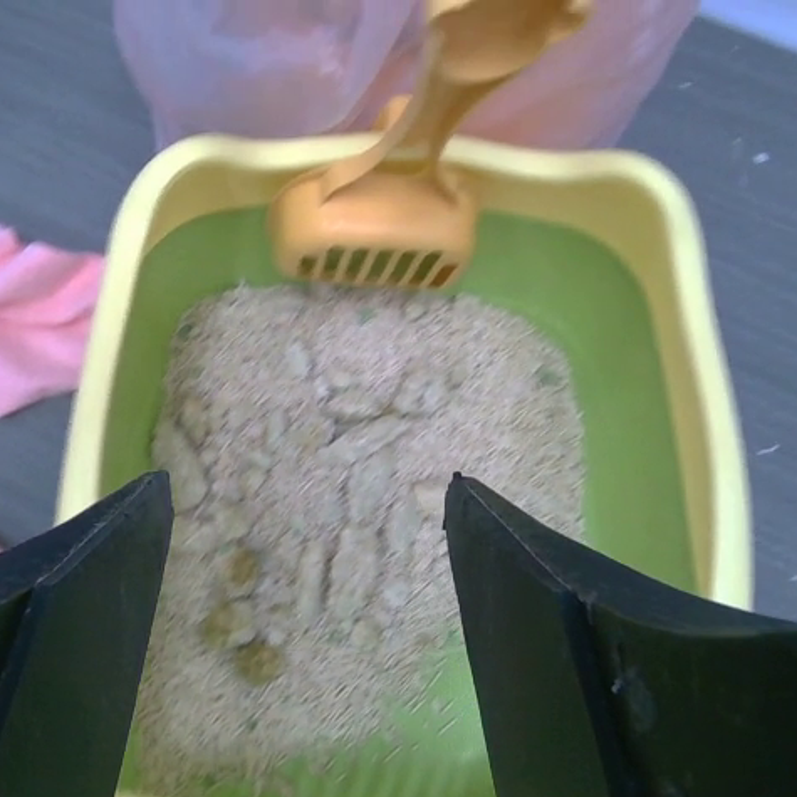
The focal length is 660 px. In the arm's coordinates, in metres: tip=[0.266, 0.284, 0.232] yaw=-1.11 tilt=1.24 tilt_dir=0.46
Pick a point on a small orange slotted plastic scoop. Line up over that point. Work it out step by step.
Small orange slotted plastic scoop: pixel (376, 227)
Spot straight below the gripper: (313, 587)
Gap right in the image: about 0.026 m
Gap up in the image: about 0.136 m
Image right, in the arm's axes = (cos(yaw), sin(yaw)) = (cos(-1.11), sin(-1.11)) = (0.445, -0.896)
Image up, in the arm's axes = (-sin(yaw), cos(yaw)) = (0.896, 0.445)
Move = gap right * image right + gap up * image up = 0.026 * (0.445, -0.896) + 0.136 * (0.896, 0.445) = (0.133, 0.037) m
Goal = tip + move = (0.266, 0.284) + (0.133, 0.037) = (0.399, 0.321) m
Distance to move = sqrt(0.133^2 + 0.037^2) = 0.138 m
Lined up already (within 0.02 m)? 0.138 >= 0.02, so no
